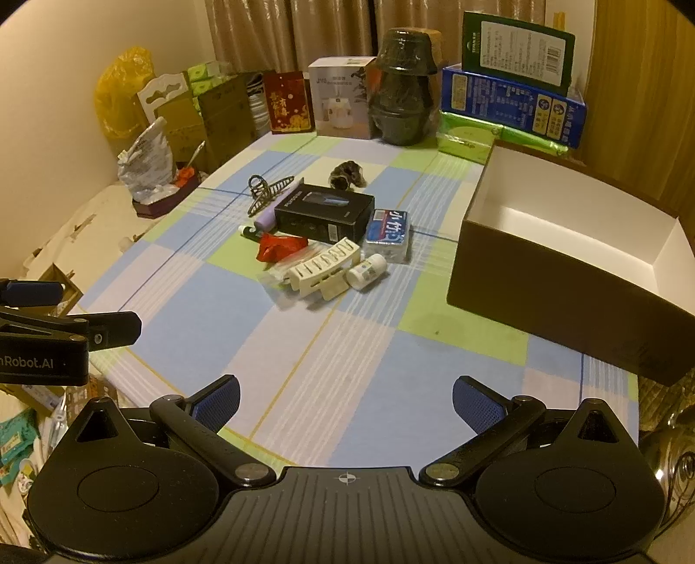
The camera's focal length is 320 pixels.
[request] Which lies at a shorter distance from the camera: the surface at (131, 230) or the open brown box at pixel (565, 243)?
[reply] the open brown box at pixel (565, 243)
[request] The white hair clip at pixel (324, 269) and the surface at (187, 137): which of them is farther from the lens?
[reply] the surface at (187, 137)
[request] If you measured straight from the small white bottle at pixel (368, 271) to the open brown box at pixel (565, 243) with a ruler, what would you get? No need to be exact.
[reply] approximately 0.32 m
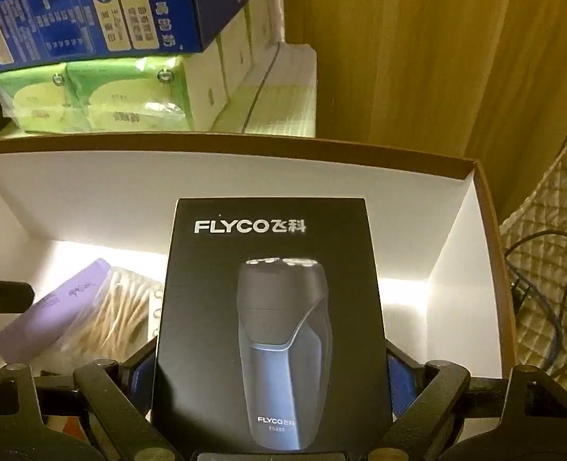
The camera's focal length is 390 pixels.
[request] Which lies at a shorter distance from the camera: the open white storage box at pixel (458, 220) or the black shaver box at pixel (272, 321)?
[reply] the black shaver box
[request] The surface at (297, 367) and the surface at (488, 295): which of them is farther from the lens?
[reply] the surface at (488, 295)
[request] If you measured straight from the black shaver box at pixel (272, 321) to the surface at (280, 9) with a ruler, what would you get? No need to be exact.
[reply] approximately 0.46 m
